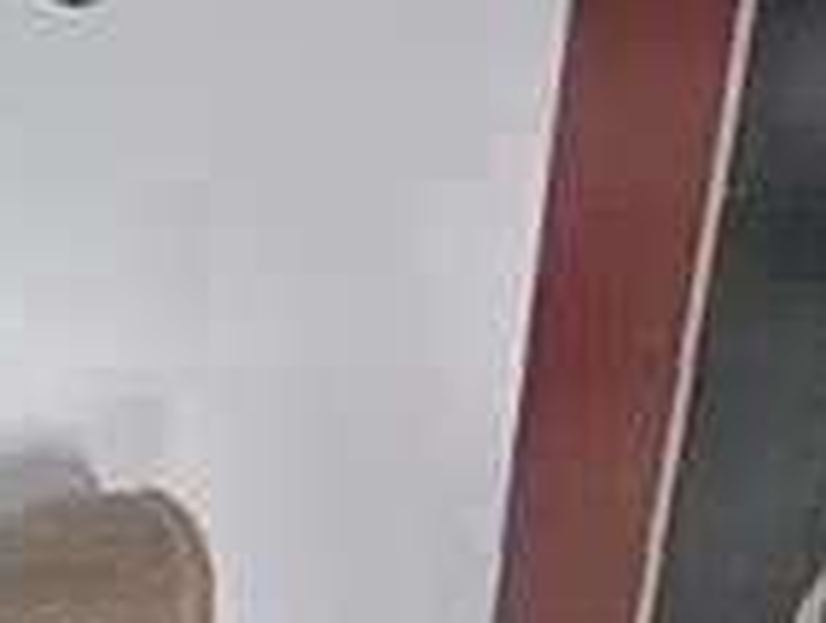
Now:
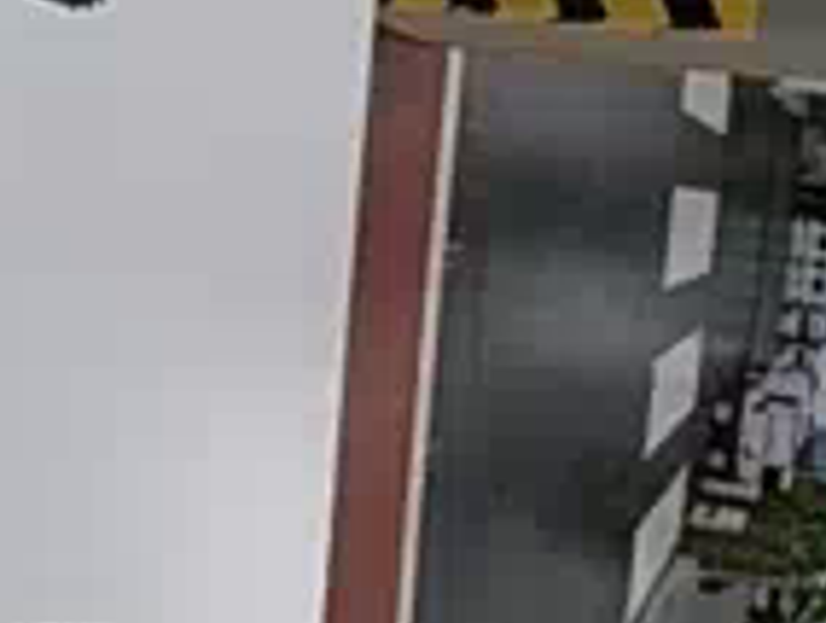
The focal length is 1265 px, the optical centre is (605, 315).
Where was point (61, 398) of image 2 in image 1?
[266, 49]
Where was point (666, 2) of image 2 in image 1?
out of view
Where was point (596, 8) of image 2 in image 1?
out of view
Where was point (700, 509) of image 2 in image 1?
out of view
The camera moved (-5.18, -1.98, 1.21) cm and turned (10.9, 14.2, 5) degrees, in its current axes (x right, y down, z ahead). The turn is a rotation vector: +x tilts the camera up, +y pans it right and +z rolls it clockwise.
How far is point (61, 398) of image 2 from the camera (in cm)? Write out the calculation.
In image 1: (266, 49)
Lens distortion: small
With the camera's turn undone = (266, 49) rotated by (-10.9, -14.2, -5) degrees = (-105, 327)
Shift in x = -105 - 61 = -166 px
Pixels from centre = -105 - 605 = -710 px
Depth = (focal length * move right - pixels from centre * move ahead) / shift = (1265 * (-5.18) - (-710) * 1.21) / (-166) = (-6552.7 - (-859.1)) / (-166) = -5693.6 / (-166) = 34.3 cm
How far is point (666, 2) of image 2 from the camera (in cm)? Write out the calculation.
In image 1: out of view, so can't triangulate
Depth by eye: about 205.0 cm
